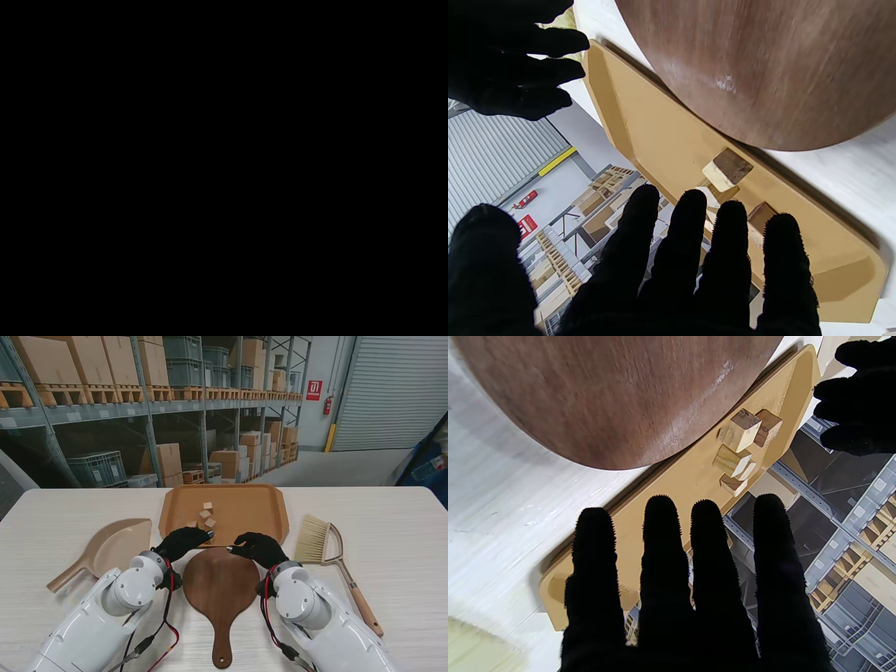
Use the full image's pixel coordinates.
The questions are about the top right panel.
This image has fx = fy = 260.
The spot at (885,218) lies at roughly 15.9 cm from the camera.
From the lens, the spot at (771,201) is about 22.9 cm away.
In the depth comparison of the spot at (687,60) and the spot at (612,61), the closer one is the spot at (687,60).
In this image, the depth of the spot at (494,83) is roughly 15.2 cm.
